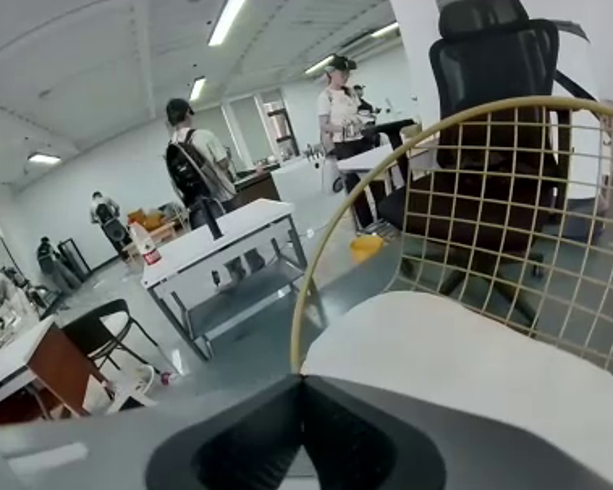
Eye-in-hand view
> What's the range from the camera to the cushion @ x=476, y=367?
0.24m
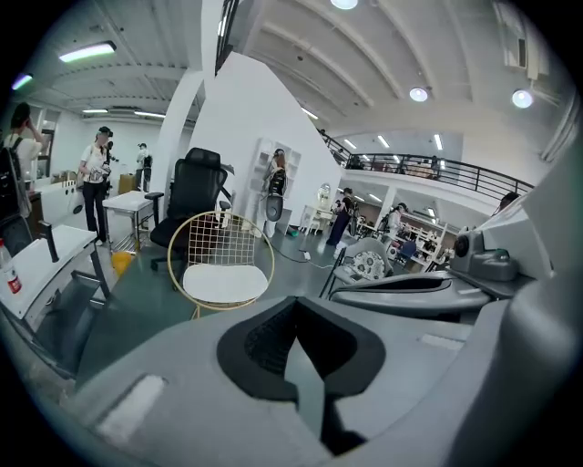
> What's the range from the camera to the cushion @ x=226, y=283?
0.60m
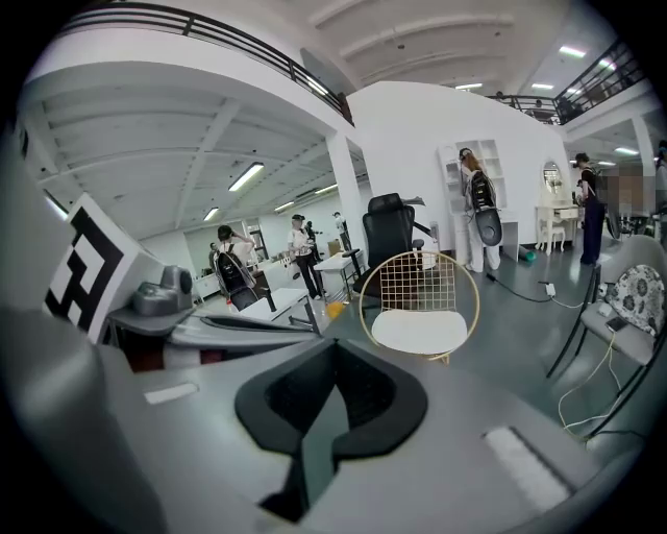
> What's the range from the camera to the cushion @ x=419, y=332?
0.58m
